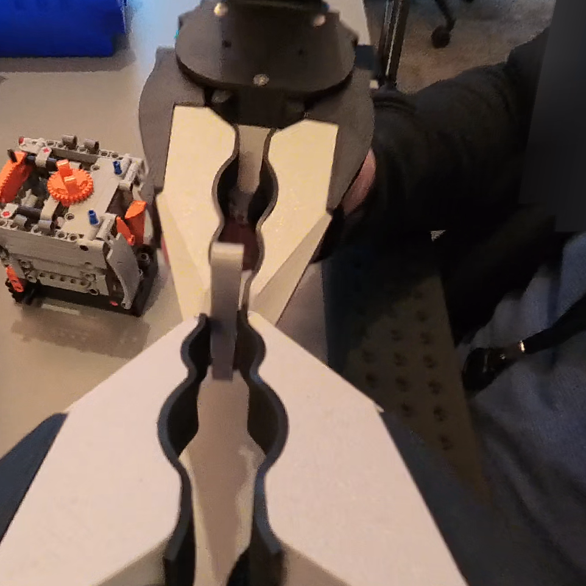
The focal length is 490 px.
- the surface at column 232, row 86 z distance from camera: 0.20 metres
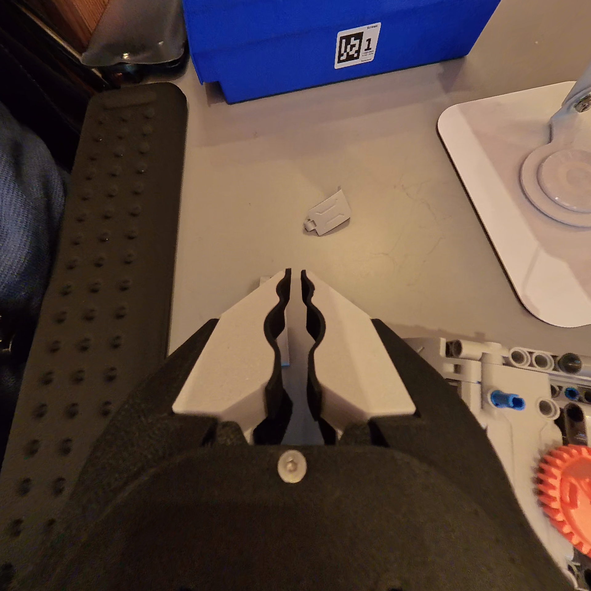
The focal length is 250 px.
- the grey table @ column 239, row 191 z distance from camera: 0.23 metres
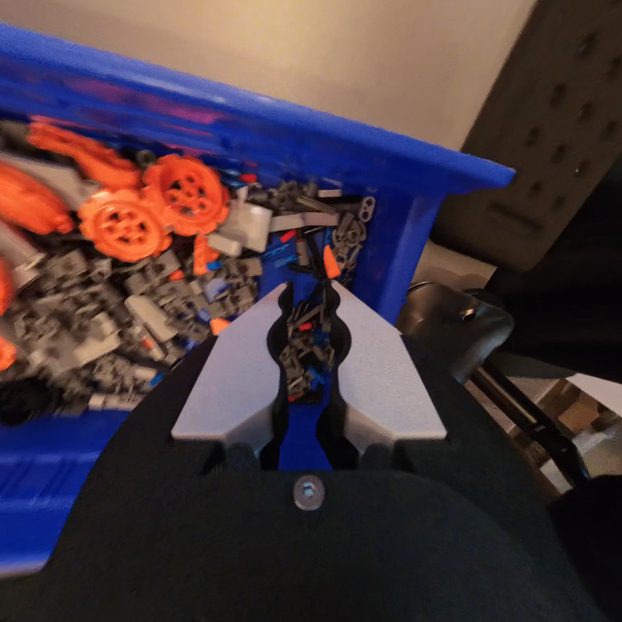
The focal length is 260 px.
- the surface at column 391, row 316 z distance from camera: 0.16 metres
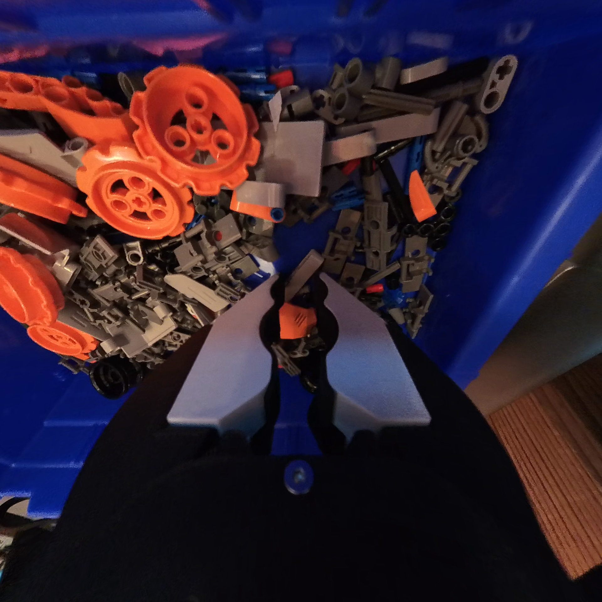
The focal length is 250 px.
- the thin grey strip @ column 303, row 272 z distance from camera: 0.14 metres
